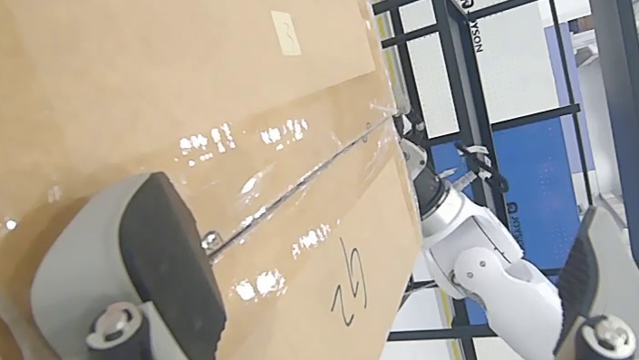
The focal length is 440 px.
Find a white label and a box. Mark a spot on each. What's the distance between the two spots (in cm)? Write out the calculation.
White label: at (285, 25), depth ≈ 23.6 cm
Box: at (39, 22), depth ≈ 11.2 cm
Offset across the image ≈ 6.2 cm
Depth offset = 23.6 − 11.2 = 12.4 cm
Straight-line distance = √(offset across the image² + depth offset²) = √(6.2² + 12.4²) = 13.9 cm
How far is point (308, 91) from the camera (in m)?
0.246
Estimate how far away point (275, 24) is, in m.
0.228
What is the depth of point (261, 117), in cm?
19.9
